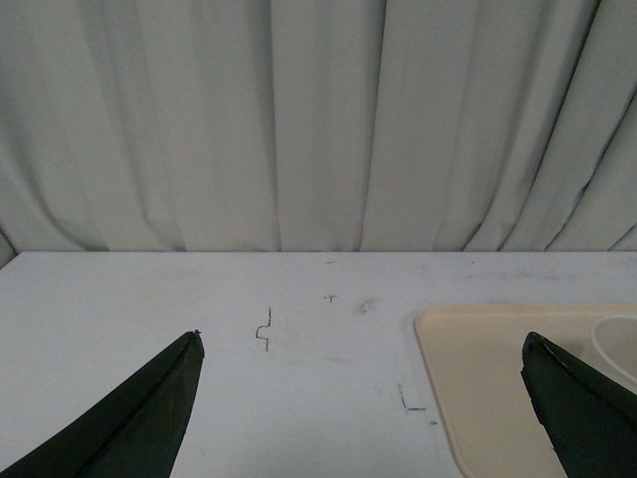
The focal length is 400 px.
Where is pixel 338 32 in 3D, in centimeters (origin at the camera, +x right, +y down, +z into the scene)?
(2.2, -22.6, 42.1)

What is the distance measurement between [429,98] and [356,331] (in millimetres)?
284

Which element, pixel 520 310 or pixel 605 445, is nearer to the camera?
pixel 605 445

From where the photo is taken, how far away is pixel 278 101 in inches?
18.15

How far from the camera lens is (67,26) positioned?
0.416m

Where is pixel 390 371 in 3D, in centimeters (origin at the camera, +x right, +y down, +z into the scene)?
(7.6, 13.3, 41.5)

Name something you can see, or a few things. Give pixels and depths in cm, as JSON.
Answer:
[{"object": "mug", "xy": [619, 344], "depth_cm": 36.9}]

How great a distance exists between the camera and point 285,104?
463mm

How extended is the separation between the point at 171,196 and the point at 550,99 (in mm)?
497

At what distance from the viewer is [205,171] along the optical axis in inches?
20.37

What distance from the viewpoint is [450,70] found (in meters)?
0.443

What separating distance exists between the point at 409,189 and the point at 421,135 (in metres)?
0.077

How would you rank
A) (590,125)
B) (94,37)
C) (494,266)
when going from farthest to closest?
(494,266)
(590,125)
(94,37)

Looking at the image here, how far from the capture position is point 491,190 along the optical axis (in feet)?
1.801

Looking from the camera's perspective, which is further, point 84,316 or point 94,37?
point 84,316

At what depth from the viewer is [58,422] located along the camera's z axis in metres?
0.360

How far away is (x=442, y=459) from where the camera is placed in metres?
0.330

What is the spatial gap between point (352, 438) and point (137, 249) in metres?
0.442
